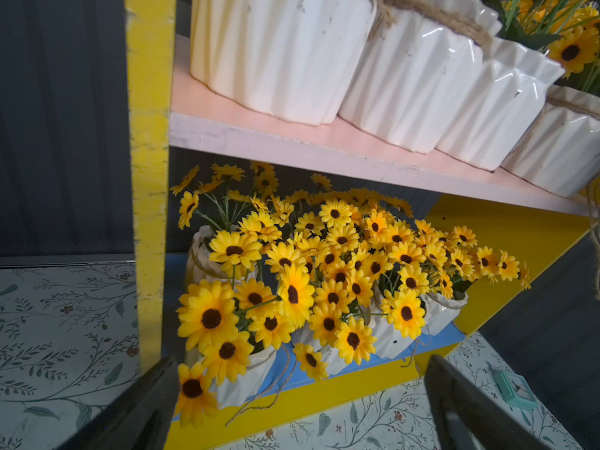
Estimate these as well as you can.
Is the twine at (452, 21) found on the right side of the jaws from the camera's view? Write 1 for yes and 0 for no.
1
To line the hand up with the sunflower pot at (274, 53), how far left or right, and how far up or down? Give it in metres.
left: 0.011 m, up: 0.101 m
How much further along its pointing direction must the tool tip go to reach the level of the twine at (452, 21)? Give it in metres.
0.109 m
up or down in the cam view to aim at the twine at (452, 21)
up
